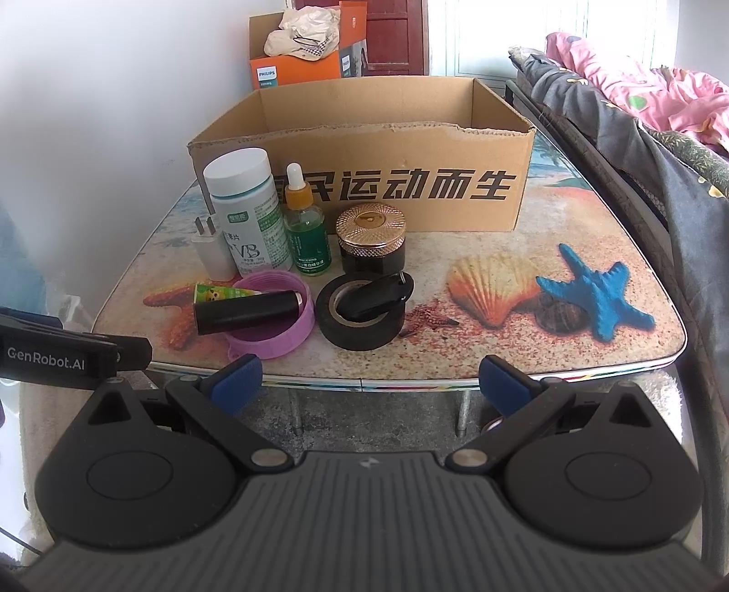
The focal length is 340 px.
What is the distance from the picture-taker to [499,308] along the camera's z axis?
25.0 cm

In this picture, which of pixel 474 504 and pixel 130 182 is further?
pixel 130 182

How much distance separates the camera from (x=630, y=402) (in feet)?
0.21

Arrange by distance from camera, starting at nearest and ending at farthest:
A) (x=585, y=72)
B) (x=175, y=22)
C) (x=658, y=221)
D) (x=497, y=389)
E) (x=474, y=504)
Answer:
1. (x=474, y=504)
2. (x=497, y=389)
3. (x=658, y=221)
4. (x=585, y=72)
5. (x=175, y=22)

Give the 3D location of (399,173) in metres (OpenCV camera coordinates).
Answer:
(0.026, -0.088, 0.275)

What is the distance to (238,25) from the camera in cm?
116.4

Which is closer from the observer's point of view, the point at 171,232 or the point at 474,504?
the point at 474,504

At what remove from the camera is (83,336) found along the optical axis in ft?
0.37

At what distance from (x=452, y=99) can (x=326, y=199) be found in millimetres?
256

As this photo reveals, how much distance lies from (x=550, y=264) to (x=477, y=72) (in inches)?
77.54

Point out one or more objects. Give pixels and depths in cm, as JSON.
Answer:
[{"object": "white pill bottle", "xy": [248, 214], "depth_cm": 23.7}, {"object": "gold-lidded jar", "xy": [372, 239], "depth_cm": 25.2}, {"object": "white charger", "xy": [211, 255], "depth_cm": 27.0}, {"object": "open cardboard box", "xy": [365, 191], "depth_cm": 29.0}, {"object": "tape roll", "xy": [361, 337], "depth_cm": 22.6}, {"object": "purple lid", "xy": [282, 343], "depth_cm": 22.1}]

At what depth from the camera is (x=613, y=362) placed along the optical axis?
20.3 cm

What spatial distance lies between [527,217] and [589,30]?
83.25 inches

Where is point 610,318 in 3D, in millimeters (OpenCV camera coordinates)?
(203, 33, 232)

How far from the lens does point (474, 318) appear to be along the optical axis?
0.804 feet

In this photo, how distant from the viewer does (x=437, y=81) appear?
0.40m

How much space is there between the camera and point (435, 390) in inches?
8.32

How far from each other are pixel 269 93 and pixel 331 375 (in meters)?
0.39
